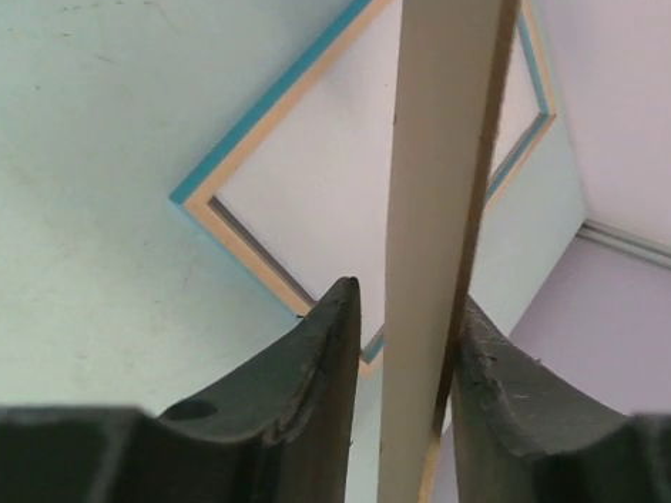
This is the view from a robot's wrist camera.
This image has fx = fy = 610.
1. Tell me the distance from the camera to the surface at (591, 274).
Approximately 101.5 centimetres.
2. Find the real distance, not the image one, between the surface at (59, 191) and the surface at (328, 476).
My estimate is 38.6 centimetres.
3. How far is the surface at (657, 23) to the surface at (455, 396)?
About 67.1 centimetres apart.
